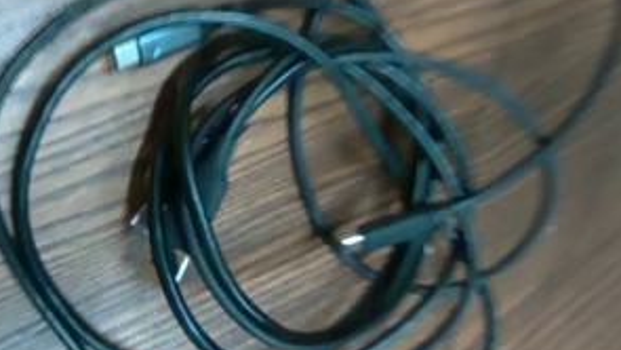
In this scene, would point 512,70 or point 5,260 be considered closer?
point 5,260

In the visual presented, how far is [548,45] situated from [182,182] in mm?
183

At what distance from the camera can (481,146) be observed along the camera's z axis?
11.68 inches

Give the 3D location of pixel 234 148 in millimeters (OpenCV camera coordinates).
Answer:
(-26, -9, 233)

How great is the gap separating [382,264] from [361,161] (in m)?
0.04

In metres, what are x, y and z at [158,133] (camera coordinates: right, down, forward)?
(-0.049, -0.013, 0.216)

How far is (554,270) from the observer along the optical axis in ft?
1.10

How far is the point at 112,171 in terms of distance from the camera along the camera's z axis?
0.691ft

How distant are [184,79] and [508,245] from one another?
172mm

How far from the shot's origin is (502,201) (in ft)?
1.01

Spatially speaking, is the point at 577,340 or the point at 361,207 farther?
the point at 577,340

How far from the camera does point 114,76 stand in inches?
8.15

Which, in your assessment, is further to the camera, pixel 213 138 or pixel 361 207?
pixel 361 207

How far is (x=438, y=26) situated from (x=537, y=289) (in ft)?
0.44

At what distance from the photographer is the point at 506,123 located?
0.30m

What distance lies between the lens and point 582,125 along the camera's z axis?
1.081 ft

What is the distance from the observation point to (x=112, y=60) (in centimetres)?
20.6

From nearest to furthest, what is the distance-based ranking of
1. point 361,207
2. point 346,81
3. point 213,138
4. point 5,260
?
point 5,260, point 213,138, point 346,81, point 361,207

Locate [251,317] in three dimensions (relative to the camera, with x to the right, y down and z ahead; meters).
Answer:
(-0.020, 0.048, 0.229)

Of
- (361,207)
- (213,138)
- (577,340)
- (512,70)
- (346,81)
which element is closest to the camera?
(213,138)

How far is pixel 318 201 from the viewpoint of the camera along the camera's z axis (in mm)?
255

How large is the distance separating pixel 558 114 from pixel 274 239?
0.15m

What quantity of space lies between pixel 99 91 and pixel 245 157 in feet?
0.18
